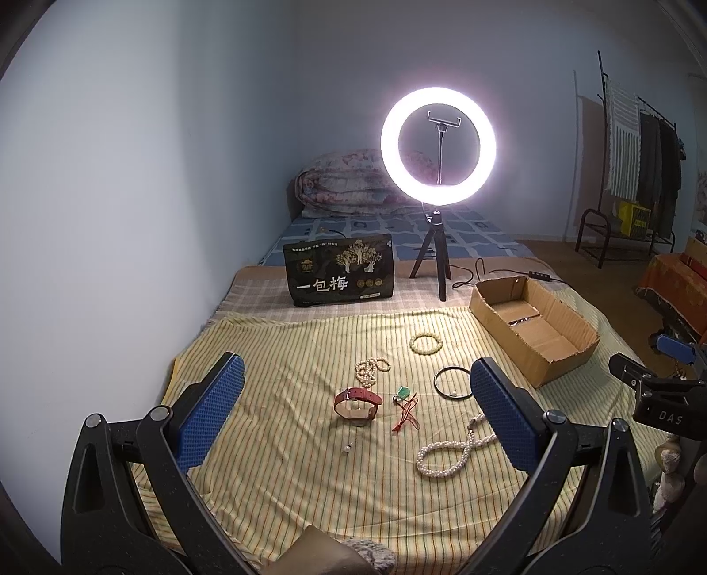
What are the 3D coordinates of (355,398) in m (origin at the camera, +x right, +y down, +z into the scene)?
(0.002, 0.143, 0.330)

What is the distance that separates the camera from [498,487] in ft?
0.759

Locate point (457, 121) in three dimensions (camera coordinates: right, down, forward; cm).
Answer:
(21.4, -33.9, 45.6)

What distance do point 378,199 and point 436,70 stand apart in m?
1.102

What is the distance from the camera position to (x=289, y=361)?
454 millimetres

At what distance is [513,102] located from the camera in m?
1.388

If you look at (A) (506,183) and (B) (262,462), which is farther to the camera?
(A) (506,183)

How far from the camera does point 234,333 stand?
522 millimetres

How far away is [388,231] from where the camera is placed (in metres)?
1.114

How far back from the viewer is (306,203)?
1.300m

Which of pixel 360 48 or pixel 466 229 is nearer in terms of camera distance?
pixel 466 229

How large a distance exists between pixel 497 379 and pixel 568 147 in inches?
98.48

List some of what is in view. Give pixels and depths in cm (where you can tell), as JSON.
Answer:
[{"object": "black tripod", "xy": [438, 247], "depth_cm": 60.9}, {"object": "striped yellow bedsheet", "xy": [283, 478], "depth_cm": 27.0}, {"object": "red cord", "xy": [406, 416]}]

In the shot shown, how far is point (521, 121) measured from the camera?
1455mm

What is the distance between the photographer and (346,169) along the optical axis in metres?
1.222

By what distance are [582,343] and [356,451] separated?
461mm

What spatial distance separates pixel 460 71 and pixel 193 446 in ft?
6.971

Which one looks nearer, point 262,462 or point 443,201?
point 262,462
